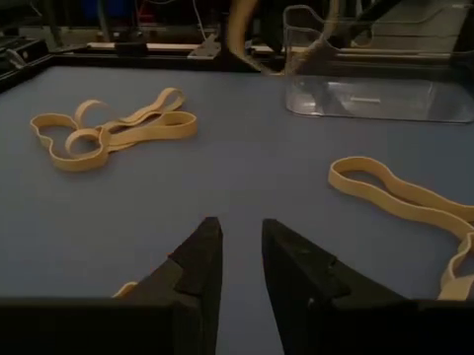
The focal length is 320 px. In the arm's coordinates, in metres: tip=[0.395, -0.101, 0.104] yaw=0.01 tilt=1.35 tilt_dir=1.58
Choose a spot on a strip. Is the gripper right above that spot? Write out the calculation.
Strip: pixel (432, 210)
Going straight down, the gripper lands: below the image
Error right in the image ~ 0.158 m
Error up in the image ~ 0.112 m
Image right, in the arm's axes = (cos(yaw), sin(yaw)) = (cos(0.01), sin(0.01)) = (1.000, 0.010)
Image up, in the arm's axes = (-sin(yaw), cos(yaw)) = (-0.010, 1.000)
Move = error right * image right + error up * image up = 0.158 * (1.000, 0.010) + 0.112 * (-0.010, 1.000) = (0.157, 0.114) m
New position = tip + move = (0.395, -0.101) + (0.157, 0.114) = (0.552, 0.013) m
Length of the move = sqrt(0.157**2 + 0.114**2) = 0.194 m
Lined up (within 0.02 m)? 0.194 >= 0.02, so no
